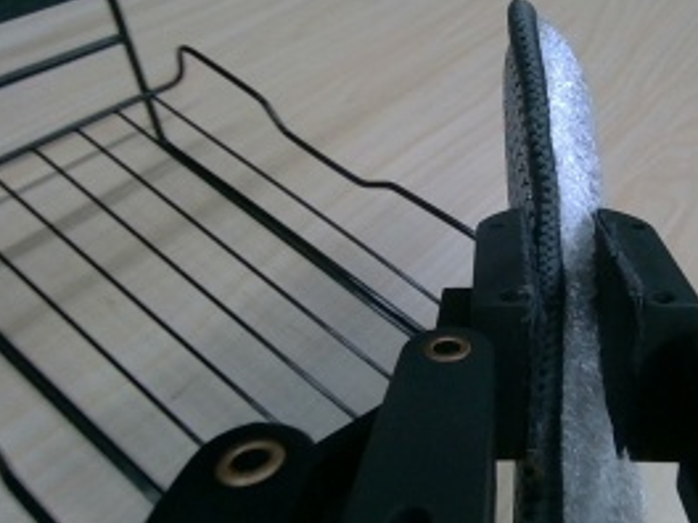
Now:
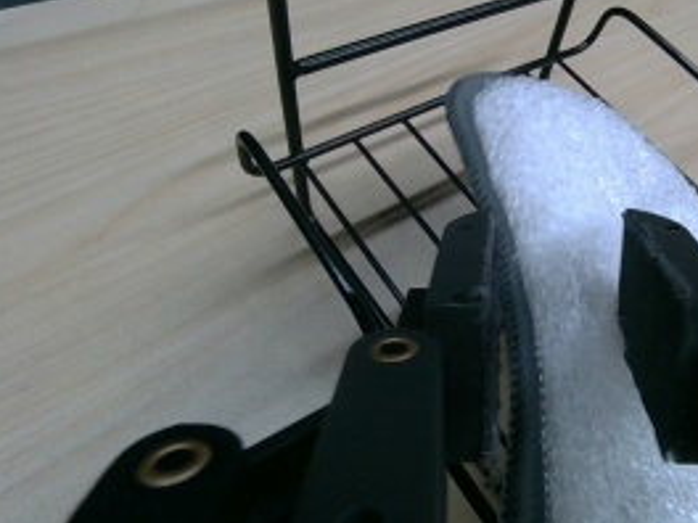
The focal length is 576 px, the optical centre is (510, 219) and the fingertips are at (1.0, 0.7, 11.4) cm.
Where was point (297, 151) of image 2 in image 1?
out of view
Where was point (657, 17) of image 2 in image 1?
[298, 39]
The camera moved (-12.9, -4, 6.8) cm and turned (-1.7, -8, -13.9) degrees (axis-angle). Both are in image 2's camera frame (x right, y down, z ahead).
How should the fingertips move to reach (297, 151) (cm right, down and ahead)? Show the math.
Same point in image 1: out of view, so can't triangulate
Depth ≈ 16.6 cm
Right of the camera = (x - centre x) × depth / focal length = (297 - 510) × 16.6 / 576 = -6.1 cm
Down from the camera = (y - centre y) × depth / focal length = (151 - 219) × 16.6 / 576 = -2.0 cm
From the fingertips = (right, down, depth) - fingertips = (-6.1, -2.0, 16.6) - (1.0, 0.7, 11.4) = (-7.1, -2.7, 5.2) cm
If I closed now, would that point be between the fingertips? no
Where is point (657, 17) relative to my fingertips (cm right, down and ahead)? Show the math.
Same point in image 1: (298, 39)
Lens distortion: small
With the camera's turn undone = (298, 39) rotated by (1.7, 8, 13.9) degrees = (432, -8)
Disparity in x = 432 - 657 = -225 px
Pixels from centre = 432 - 510 = -78 px
Depth = (focal length × move right - pixels from centre × move ahead) / disparity = (576 × (-12.9) - (-78) × 6.8) / (-225) = (-7430.4 - (-530.4)) / (-225) = -6900 / (-225) = 30.7 cm
Right of the camera = (x - centre x) × depth / focal length = (657 - 510) × 30.7 / 576 = 7.8 cm
Down from the camera = (y - centre y) × depth / focal length = (17 - 219) × 30.7 / 576 = -10.8 cm
From the fingertips = (right, down, depth) - fingertips = (7.8, -10.8, 30.7) - (1.0, 0.7, 11.4) = (6.8, -11.5, 19.3) cm
If I closed now, would that point be between the fingertips? no
